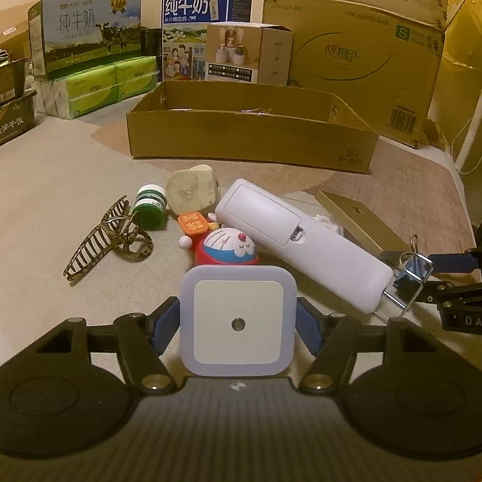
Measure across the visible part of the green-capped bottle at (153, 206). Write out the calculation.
Actual size ≈ 3.0 cm
Opposite edges: (133, 205), (166, 208)
Size in the image = √((166 − 133)² + (208 − 205)²) = 33 px
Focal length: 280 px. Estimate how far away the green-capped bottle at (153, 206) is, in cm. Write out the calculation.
Depth = focal length × actual size / size in the image = 280 × 3.0 / 33 = 25.5 cm
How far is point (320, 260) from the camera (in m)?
0.190
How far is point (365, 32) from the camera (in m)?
0.395
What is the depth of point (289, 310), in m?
0.136
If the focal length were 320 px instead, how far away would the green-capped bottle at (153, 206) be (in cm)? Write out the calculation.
Depth = focal length × actual size / size in the image = 320 × 3.0 / 33 = 29.1 cm
